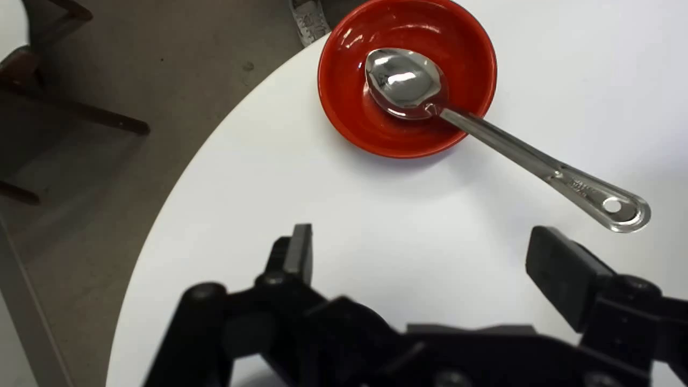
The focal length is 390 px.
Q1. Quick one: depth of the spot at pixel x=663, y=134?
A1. Its depth is about 38.3 cm.

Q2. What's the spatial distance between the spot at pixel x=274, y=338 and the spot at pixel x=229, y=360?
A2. Estimated: 1.4 cm.

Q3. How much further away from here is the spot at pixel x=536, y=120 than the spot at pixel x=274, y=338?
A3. 28.9 cm farther.

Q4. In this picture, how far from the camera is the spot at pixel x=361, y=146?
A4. I'd estimate 37.9 cm.

